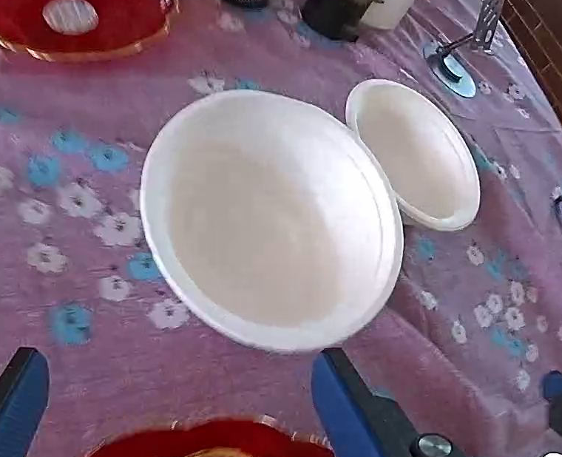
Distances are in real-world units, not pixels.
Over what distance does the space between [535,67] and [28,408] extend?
1.372 metres

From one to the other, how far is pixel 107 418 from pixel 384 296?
0.163m

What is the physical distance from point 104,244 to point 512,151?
472mm

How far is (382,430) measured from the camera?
0.283 feet

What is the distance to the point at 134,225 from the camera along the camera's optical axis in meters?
0.262

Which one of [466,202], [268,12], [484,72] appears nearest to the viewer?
[466,202]

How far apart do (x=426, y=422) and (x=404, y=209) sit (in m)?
0.149

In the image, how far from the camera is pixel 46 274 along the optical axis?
0.744 ft

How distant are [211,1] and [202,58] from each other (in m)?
0.088

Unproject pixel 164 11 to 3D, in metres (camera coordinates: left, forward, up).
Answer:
(0.087, 0.328, 0.176)

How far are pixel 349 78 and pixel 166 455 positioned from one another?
1.178ft

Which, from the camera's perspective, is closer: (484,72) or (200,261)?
(200,261)

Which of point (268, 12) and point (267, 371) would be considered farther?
point (268, 12)

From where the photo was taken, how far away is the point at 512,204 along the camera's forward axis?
0.424 m

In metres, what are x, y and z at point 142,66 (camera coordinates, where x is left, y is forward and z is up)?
(0.101, 0.317, 0.123)

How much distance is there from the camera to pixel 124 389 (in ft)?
0.720

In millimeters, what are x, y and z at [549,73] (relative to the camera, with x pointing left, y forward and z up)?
(-767, 1052, 414)

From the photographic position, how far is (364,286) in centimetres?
25.8

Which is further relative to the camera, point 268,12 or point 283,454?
point 268,12

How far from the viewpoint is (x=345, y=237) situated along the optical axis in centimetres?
28.8

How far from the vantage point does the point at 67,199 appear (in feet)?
0.821

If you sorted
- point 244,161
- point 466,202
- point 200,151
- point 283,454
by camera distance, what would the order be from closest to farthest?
point 283,454
point 200,151
point 244,161
point 466,202

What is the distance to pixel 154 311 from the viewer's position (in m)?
0.246
